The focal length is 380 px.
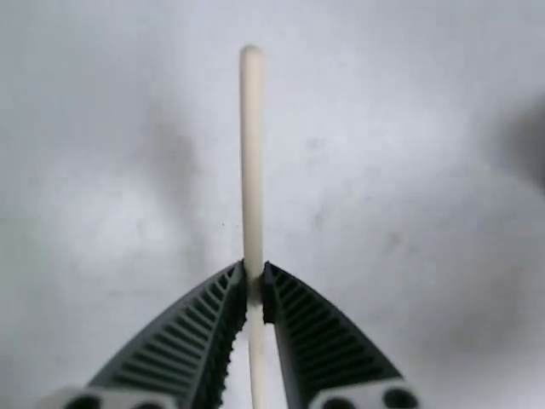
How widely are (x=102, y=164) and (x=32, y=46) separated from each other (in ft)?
0.155

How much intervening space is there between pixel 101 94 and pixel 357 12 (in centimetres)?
9.6

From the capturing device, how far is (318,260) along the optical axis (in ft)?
0.558

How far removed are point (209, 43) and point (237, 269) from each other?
0.079m

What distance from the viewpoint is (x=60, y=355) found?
0.635ft

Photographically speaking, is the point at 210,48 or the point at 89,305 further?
the point at 89,305

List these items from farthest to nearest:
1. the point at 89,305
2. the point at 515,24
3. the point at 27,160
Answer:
the point at 89,305, the point at 27,160, the point at 515,24

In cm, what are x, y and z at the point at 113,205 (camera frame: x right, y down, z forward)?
(-6.7, 0.1, 16.1)

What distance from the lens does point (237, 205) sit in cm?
16.1

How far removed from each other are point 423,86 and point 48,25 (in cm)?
13.4

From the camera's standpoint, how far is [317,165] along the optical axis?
153 millimetres

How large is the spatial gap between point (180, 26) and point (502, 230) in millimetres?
152

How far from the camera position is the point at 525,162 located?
5.99 inches

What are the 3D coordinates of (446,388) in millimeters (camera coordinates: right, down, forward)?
(90, 96, 201)

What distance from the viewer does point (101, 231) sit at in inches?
6.53

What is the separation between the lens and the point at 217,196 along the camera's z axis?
0.159 meters

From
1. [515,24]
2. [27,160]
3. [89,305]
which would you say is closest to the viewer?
[515,24]

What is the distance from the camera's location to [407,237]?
165mm

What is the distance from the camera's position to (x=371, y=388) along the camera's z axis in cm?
7.8

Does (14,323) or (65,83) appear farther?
(14,323)

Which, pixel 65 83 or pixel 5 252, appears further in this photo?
pixel 5 252

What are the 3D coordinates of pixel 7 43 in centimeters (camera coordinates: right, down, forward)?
(-9.5, -5.7, 13.6)

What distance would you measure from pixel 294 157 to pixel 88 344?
13.8 cm
